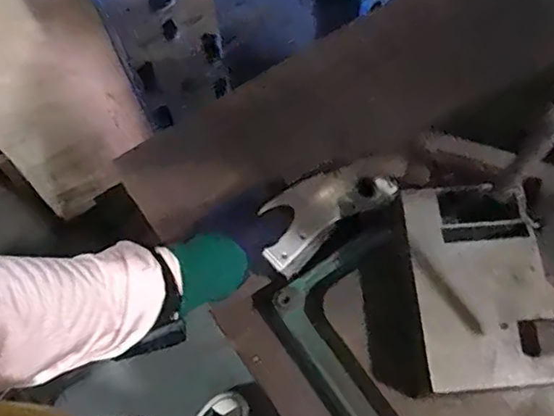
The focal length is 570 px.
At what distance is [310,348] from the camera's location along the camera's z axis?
57.4 centimetres

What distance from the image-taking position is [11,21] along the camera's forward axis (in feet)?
2.934

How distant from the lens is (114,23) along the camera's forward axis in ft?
2.581

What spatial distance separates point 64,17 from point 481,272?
0.772 metres

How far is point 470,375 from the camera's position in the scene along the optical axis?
0.465 meters

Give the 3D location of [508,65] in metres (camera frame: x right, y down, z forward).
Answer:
(0.311, -0.190, 0.744)

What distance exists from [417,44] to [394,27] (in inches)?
1.48

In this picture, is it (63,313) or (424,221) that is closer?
(63,313)

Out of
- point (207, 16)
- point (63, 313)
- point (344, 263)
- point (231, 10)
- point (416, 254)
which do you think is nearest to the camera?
point (63, 313)

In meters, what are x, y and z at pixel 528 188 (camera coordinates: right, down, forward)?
(0.233, -0.018, 0.514)

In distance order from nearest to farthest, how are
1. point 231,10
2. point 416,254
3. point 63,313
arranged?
point 63,313
point 416,254
point 231,10

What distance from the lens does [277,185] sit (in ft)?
2.015

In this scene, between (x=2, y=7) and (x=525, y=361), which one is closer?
(x=525, y=361)

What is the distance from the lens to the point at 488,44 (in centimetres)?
74.5

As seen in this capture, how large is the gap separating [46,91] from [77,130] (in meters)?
0.123

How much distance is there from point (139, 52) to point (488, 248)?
0.575 m

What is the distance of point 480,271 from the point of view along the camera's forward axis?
1.638 ft

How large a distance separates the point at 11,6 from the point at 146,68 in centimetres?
21.0

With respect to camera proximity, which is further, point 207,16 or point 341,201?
point 207,16

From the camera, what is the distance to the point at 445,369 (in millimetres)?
468

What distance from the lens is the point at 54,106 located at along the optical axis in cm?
106.8

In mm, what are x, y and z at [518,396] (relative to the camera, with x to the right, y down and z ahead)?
(228, 179, 525)

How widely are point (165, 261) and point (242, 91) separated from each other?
12.58 inches
